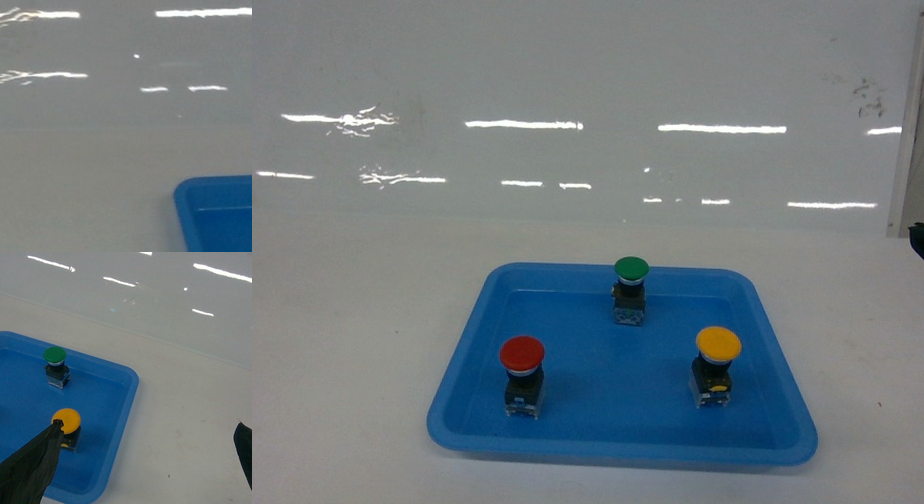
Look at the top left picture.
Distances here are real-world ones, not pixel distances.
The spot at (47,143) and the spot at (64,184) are 9 centimeters apart.
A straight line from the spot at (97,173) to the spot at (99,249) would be 12 centimeters long.
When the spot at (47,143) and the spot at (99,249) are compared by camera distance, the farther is the spot at (47,143).
